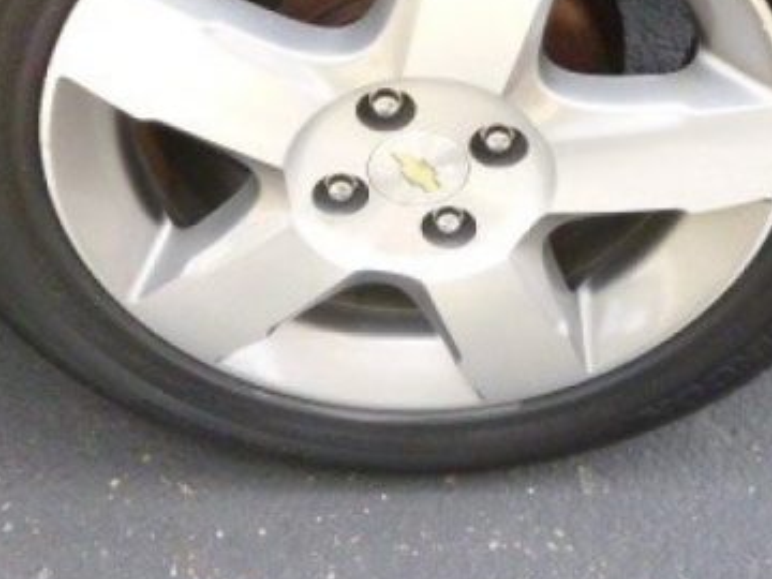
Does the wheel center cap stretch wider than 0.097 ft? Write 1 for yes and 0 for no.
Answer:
1
